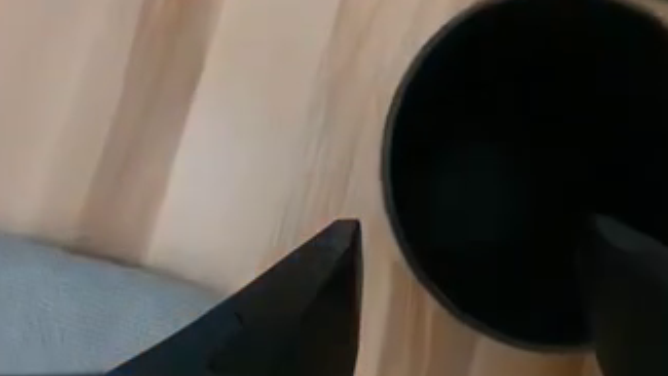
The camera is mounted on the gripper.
Prompt: Given point (56, 93) and point (325, 350), return the one closer to the camera.
Response: Point (325, 350) is closer.

Prompt: distance from camera to point (214, 17)?
Response: Its depth is about 26.3 cm.

Prompt: please estimate depth for point (5, 200)
Response: Estimated at 26.3 cm.

Prompt: Checking: how far is point (307, 31) from my camera right now?
Response: Depth: 26.2 cm.

Prompt: Looking at this photo, what's the depth of point (414, 364)?
Response: About 26.0 cm.

